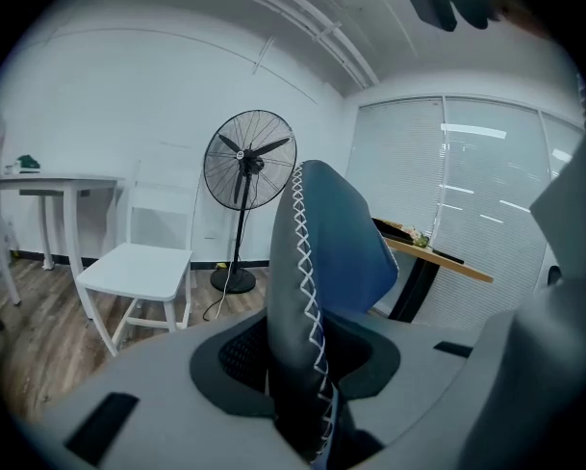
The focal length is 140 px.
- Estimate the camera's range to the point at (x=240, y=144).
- 94.1 cm
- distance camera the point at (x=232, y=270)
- 123.7 cm
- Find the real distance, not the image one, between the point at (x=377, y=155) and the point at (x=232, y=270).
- 192.2 cm
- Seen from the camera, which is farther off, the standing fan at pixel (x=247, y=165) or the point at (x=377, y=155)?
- The point at (x=377, y=155)
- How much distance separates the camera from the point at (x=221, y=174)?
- 98.9 cm
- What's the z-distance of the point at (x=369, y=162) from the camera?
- 145.2 cm
